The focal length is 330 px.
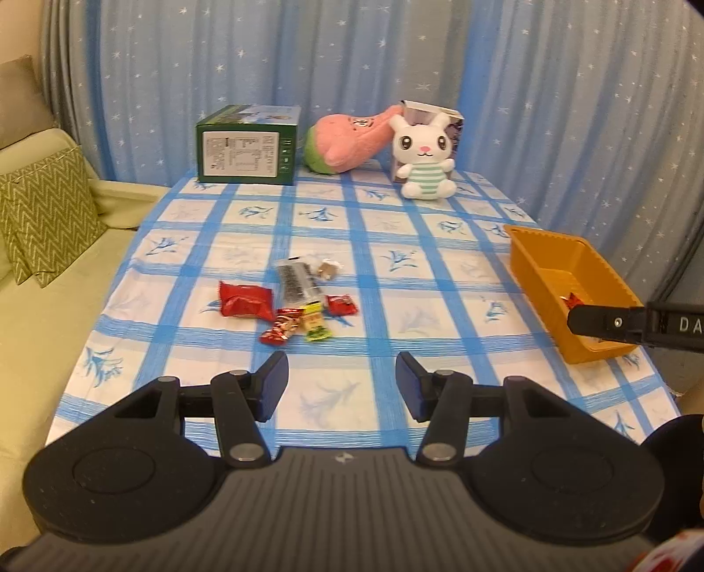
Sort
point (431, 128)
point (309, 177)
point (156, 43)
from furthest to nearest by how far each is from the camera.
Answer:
point (156, 43) > point (309, 177) > point (431, 128)

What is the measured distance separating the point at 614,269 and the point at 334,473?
1486mm

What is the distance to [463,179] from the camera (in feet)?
2.788

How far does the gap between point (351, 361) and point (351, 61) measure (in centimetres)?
85.5

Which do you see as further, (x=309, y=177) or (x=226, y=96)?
(x=226, y=96)

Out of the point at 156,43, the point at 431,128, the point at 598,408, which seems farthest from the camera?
the point at 156,43

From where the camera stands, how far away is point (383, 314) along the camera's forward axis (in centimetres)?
39.6

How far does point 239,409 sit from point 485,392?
0.070 m

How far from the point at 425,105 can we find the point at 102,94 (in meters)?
1.203

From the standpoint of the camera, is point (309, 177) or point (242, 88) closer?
point (309, 177)

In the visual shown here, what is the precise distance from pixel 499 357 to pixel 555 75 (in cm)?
87.4

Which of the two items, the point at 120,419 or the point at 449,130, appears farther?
the point at 449,130

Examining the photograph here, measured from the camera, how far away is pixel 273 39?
762 millimetres

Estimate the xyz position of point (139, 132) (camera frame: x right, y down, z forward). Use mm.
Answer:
(-786, -561, 1001)

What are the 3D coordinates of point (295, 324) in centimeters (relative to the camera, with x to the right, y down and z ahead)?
(-5.1, 5.0, 34.7)

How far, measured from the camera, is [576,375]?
0.337m

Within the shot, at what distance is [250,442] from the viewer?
0.063 metres

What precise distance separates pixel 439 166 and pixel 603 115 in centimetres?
69.4

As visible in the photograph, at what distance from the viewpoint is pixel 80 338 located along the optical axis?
658 millimetres

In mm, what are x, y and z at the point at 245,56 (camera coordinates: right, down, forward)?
(-288, -653, 781)

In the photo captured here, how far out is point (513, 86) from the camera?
73.9 centimetres

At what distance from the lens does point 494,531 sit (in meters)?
0.037

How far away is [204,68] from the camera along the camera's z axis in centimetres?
83.2
